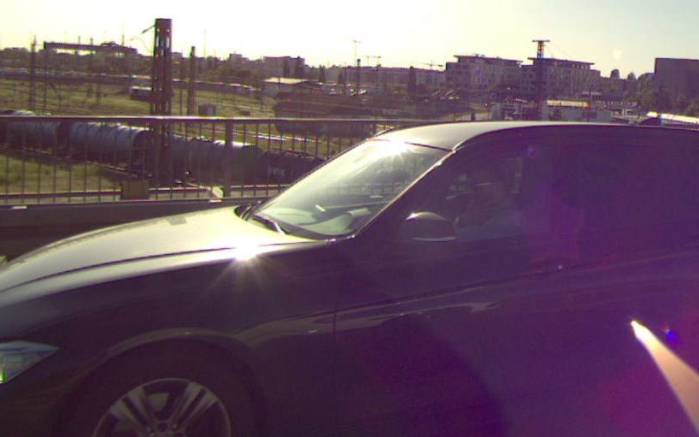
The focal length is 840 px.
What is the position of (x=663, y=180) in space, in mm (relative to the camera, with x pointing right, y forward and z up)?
(1708, 4382, 182)

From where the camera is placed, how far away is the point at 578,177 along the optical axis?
151 inches

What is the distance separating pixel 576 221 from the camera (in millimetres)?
3754

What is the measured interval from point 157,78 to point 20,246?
20.6 m

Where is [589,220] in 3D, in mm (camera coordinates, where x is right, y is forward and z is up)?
(1092, 3728, -16)

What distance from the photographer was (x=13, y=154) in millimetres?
83459

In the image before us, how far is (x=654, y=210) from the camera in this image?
419cm

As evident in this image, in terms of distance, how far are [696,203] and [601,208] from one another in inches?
31.5

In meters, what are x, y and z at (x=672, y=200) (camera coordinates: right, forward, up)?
(1.69, 4.21, 0.08)

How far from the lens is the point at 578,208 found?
12.3ft

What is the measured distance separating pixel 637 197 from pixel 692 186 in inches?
11.7

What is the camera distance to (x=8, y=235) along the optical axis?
20.2 ft

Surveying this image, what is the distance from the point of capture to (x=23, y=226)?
6.17 m

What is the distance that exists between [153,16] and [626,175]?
23.3 metres

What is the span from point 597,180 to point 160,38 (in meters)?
23.4

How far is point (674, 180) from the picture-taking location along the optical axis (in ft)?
14.1

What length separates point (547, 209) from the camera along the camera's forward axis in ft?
12.6
